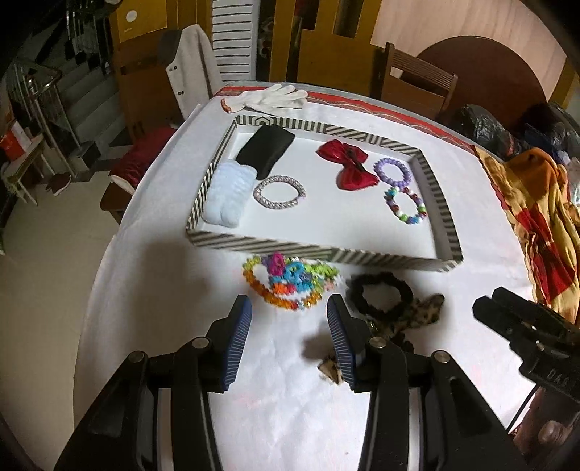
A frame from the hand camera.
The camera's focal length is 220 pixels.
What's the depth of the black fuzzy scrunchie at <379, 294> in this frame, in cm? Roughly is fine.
around 23 cm

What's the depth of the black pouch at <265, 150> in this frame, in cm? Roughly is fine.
around 28 cm

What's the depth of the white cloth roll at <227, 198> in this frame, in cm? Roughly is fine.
around 23 cm

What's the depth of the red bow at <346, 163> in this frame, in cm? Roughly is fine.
around 32 cm

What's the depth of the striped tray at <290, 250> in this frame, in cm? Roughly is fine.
around 22 cm

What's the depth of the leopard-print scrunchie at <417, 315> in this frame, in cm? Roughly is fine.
around 18 cm

